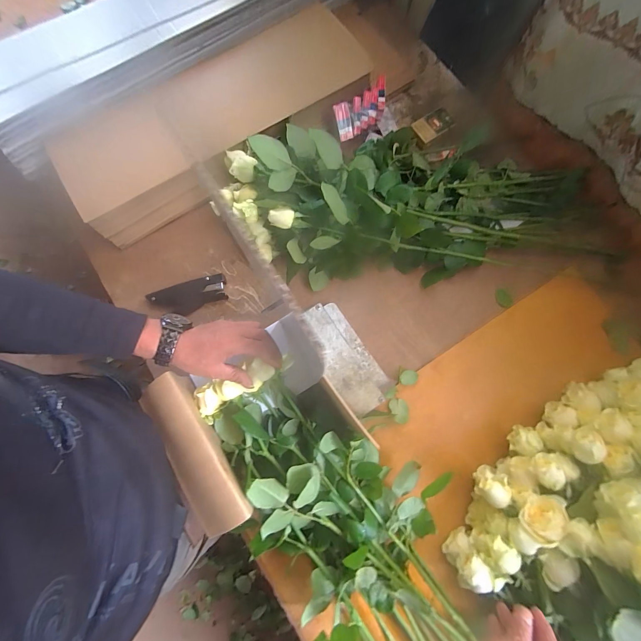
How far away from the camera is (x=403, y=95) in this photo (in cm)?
70.5

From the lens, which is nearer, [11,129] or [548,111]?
[11,129]

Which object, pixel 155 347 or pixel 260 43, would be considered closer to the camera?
pixel 155 347

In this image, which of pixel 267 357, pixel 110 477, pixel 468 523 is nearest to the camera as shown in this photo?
pixel 110 477

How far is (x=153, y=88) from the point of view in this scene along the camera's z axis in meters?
0.655

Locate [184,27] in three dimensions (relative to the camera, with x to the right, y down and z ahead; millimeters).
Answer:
(-271, -582, 605)

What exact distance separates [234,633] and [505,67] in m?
1.870

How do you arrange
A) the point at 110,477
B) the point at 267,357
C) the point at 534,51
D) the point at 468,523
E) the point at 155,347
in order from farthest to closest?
the point at 534,51 > the point at 468,523 > the point at 267,357 > the point at 155,347 > the point at 110,477

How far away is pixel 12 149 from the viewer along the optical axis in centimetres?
59.2

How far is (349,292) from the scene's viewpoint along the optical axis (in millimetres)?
611

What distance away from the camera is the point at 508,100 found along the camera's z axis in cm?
67.2

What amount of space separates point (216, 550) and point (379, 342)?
113.2cm

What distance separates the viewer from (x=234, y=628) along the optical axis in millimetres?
1106

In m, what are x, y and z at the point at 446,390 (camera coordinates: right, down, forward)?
(0.239, 0.133, 0.577)

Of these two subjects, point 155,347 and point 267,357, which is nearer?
point 155,347

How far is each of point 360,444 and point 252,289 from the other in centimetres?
35.4

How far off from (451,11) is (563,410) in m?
0.889

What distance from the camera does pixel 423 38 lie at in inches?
30.54

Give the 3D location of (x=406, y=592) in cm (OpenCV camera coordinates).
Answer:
(12.6, 39.5, 44.3)

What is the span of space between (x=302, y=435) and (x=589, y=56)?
798 millimetres

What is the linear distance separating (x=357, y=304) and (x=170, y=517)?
44.1 cm

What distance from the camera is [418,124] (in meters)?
0.667

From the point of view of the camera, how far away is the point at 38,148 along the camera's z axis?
1.945ft
